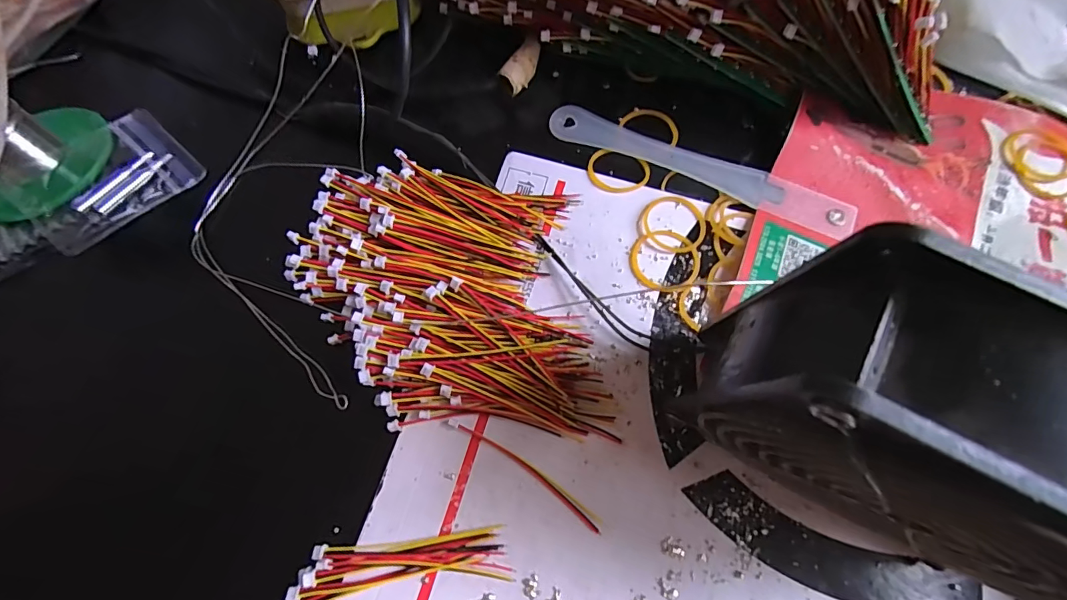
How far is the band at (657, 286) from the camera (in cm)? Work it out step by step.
Edge pixels: (628, 261), (699, 261)
True size ≈ 3.3 cm
Size in pixels = 699 − 628 = 71 px
Focal length ≈ 470 px
Depth = focal length × true size / size in pixels = 470 × 3.3 / 71 = 21.8 cm
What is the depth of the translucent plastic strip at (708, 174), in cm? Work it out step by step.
Edge pixels: (551, 115), (854, 224)
True size ≈ 16.1 cm
Size in pixels = √((854 − 551)² + (224 − 115)²) = 322 px
Depth = focal length × true size / size in pixels = 470 × 16.1 / 322 = 23.5 cm
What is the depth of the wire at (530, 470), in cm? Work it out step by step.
Edge pixels: (451, 419), (600, 529)
True size ≈ 7.4 cm
Size in pixels = √((600 − 451)² + (529 − 419)²) = 185 px
Depth = focal length × true size / size in pixels = 470 × 7.4 / 185 = 18.8 cm
